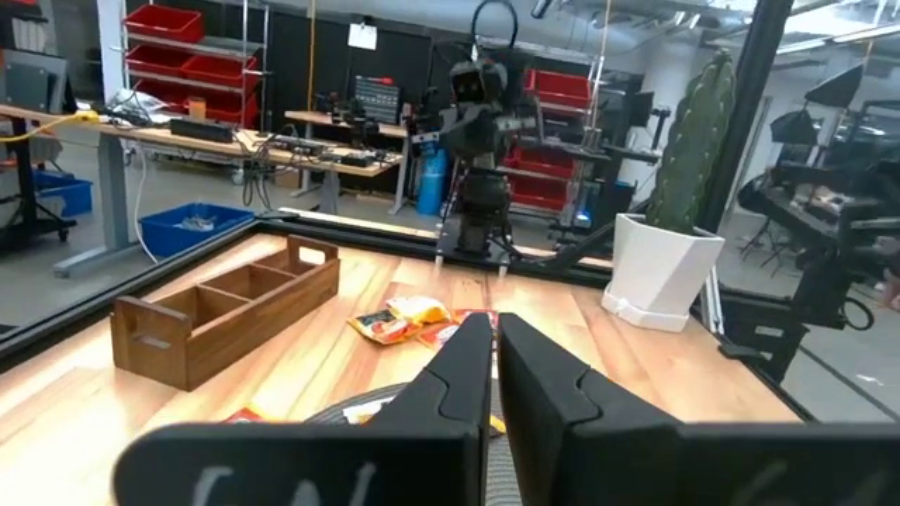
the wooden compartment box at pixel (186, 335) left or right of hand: left
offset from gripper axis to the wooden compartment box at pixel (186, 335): 222 mm left, then 124 mm down
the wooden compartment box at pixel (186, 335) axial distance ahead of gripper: 217 mm
